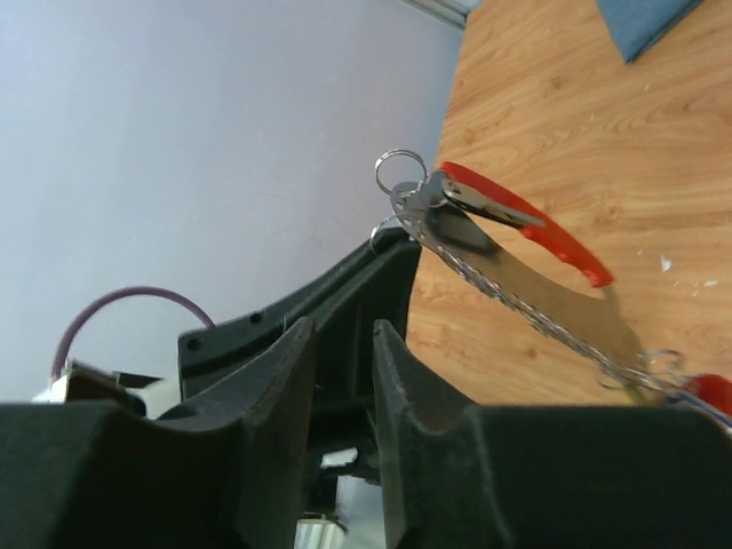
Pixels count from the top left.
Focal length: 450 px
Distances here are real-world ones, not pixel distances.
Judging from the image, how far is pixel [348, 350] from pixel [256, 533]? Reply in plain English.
From pixel [348, 350] to pixel [256, 533] it is 13cm.
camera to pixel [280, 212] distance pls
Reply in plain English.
Looking through the camera, pixel [280, 212] is about 81cm away.
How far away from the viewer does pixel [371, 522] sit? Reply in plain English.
The distance from the camera to pixel [371, 522] is 75cm.
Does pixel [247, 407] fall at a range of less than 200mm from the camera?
Yes
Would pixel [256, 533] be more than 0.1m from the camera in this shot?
No
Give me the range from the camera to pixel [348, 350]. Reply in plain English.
Pixel [348, 350] appears at a camera distance of 20cm.
